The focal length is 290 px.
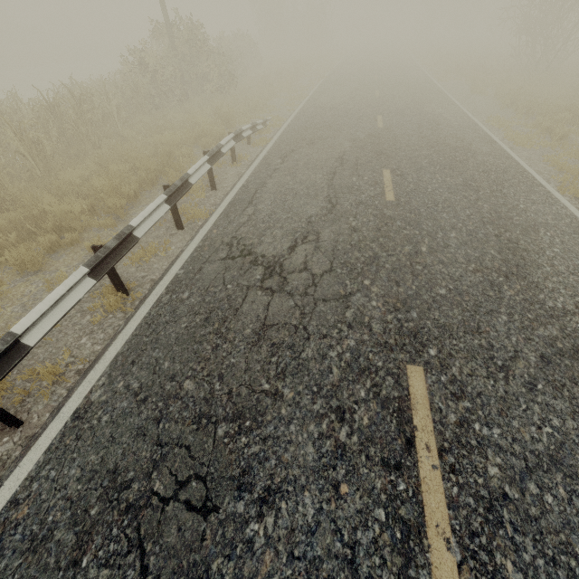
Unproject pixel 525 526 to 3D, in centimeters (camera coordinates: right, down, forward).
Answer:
(178, 178, 218)

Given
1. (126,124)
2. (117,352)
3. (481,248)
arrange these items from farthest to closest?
(126,124) → (481,248) → (117,352)

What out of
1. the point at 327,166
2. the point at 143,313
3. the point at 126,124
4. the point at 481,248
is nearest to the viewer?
the point at 143,313

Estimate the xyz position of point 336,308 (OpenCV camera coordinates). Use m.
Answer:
(0.64, 0.26, 3.90)

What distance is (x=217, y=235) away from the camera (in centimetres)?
555

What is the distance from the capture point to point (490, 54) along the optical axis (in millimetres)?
25953

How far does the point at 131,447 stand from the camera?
9.02ft

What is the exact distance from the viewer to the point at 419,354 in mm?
3318

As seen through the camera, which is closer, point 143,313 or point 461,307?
point 461,307

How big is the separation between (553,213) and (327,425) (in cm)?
632

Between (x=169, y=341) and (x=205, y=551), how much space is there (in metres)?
2.19

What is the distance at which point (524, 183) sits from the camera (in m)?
6.79

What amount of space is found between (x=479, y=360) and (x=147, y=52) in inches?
697

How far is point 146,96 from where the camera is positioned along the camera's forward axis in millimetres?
13430

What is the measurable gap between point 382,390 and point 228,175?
7.22 metres

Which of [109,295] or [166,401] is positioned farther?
[109,295]

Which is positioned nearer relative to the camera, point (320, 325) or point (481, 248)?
point (320, 325)

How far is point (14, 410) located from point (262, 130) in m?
11.6

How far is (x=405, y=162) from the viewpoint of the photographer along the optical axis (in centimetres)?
777

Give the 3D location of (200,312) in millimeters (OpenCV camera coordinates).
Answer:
(-1238, 321, 4023)

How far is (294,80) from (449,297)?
22667 mm

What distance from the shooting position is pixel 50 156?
27.7 ft
